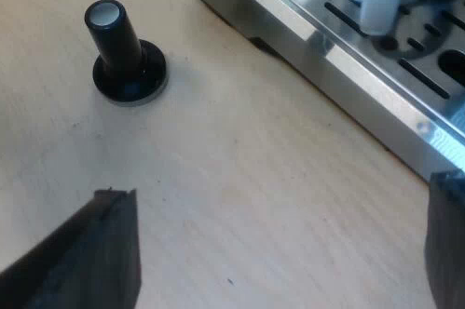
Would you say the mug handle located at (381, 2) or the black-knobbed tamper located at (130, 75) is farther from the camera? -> The black-knobbed tamper
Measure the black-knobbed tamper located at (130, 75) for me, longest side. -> 2.9 inches
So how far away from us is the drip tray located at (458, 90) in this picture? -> 12.9 inches
